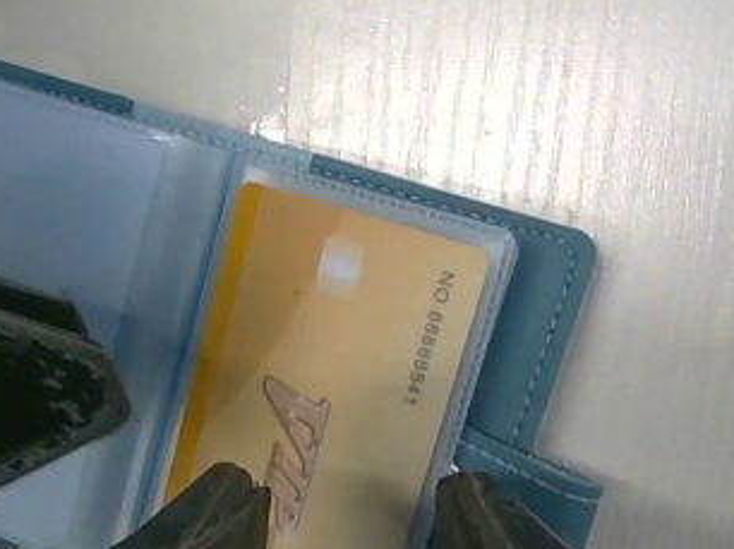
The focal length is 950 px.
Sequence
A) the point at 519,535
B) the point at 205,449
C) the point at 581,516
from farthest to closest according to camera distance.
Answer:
the point at 205,449 > the point at 581,516 > the point at 519,535

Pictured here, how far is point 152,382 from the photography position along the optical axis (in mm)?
190

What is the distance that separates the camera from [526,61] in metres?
0.183

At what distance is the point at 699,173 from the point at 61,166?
0.409 feet

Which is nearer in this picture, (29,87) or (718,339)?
(718,339)

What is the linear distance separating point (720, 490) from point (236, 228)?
10.4 centimetres

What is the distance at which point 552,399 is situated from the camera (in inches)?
7.05

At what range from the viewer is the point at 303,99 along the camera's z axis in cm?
19.2

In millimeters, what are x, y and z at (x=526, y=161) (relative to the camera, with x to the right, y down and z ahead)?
(30, -21, 182)

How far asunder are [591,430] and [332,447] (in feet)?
0.161

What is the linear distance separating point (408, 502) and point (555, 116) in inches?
3.02

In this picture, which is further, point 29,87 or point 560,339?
point 29,87

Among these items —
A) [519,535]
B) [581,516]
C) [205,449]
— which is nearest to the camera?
[519,535]

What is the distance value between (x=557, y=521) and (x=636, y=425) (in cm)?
2.5

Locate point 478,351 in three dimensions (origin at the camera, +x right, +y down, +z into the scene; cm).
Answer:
(2.0, 1.4, 16.5)

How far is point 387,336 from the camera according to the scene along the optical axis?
171 millimetres

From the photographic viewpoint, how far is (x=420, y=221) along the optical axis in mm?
171

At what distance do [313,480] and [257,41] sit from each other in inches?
3.47

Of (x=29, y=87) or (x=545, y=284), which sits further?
(x=29, y=87)

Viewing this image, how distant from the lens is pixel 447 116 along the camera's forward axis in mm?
186

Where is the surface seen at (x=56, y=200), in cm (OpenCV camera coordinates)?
(-6.3, -1.5, 19.5)

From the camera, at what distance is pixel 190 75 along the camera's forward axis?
0.198 m

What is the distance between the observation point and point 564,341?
170 millimetres
